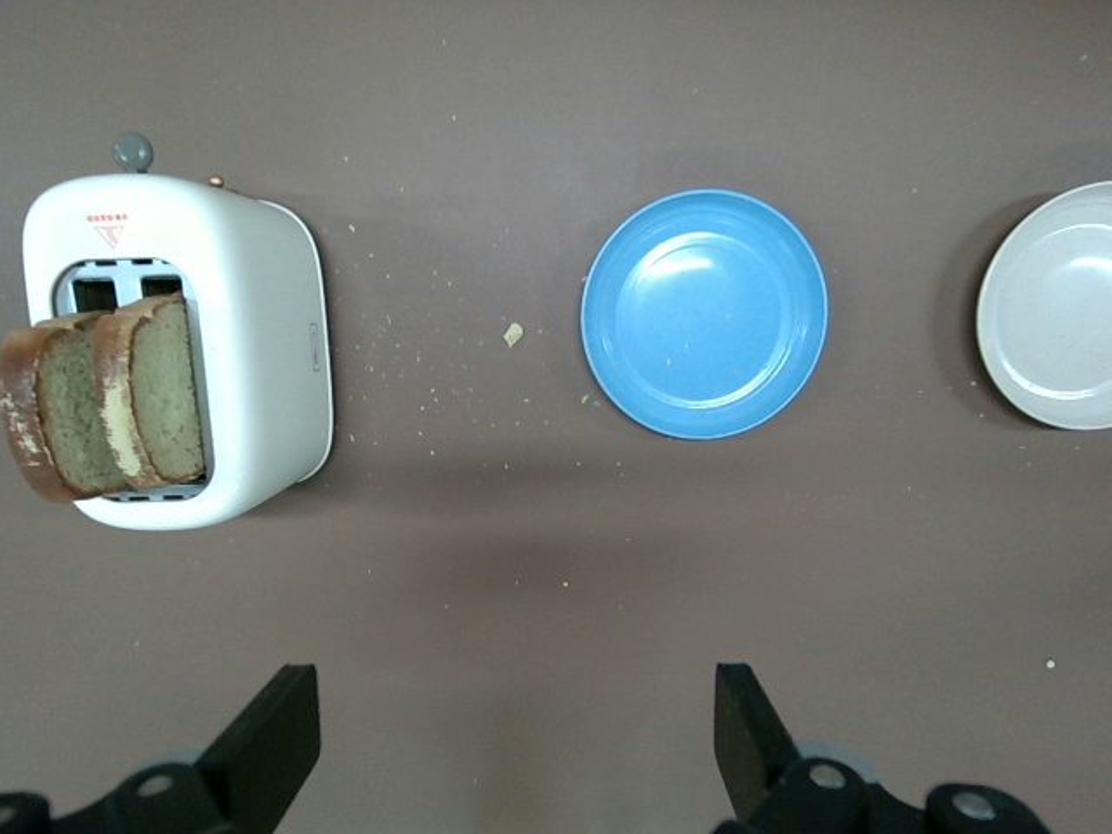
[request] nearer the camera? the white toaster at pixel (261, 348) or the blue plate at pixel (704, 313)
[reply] the white toaster
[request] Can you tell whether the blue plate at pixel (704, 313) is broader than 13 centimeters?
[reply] yes
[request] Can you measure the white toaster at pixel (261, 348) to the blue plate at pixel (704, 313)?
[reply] 336 millimeters
